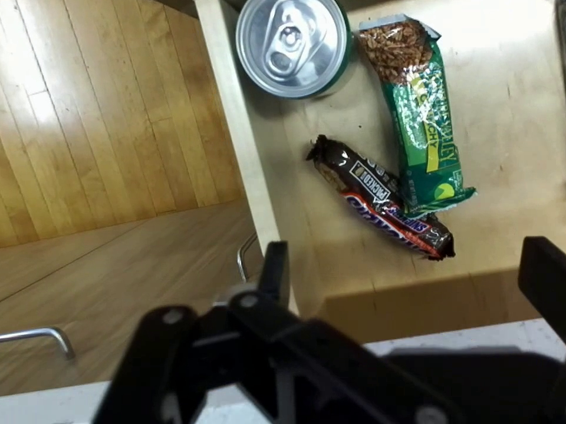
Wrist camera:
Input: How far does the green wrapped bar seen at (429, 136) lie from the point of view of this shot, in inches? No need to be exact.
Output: 11 in
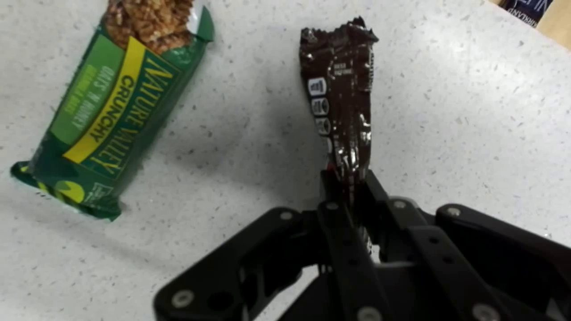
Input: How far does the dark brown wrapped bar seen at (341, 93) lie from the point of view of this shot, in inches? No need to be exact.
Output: 5 in
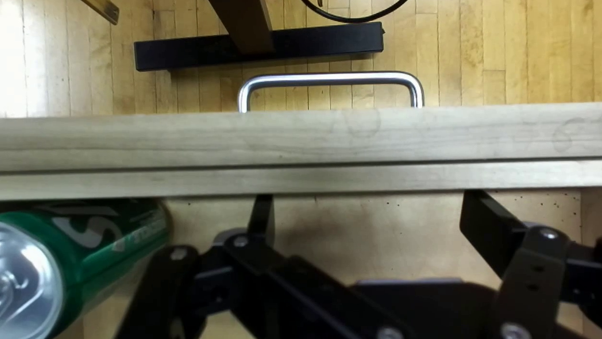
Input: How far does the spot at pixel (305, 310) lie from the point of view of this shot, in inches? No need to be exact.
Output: 3 in
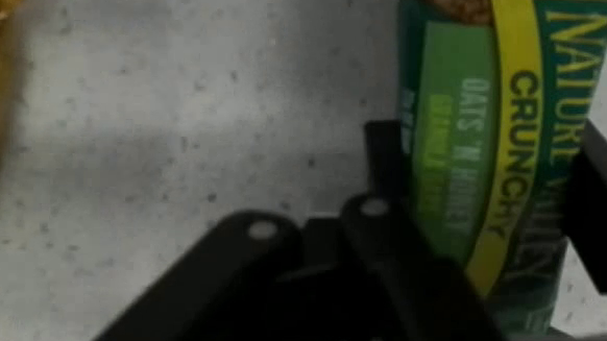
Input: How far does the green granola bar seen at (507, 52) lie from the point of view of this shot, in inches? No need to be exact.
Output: 5 in
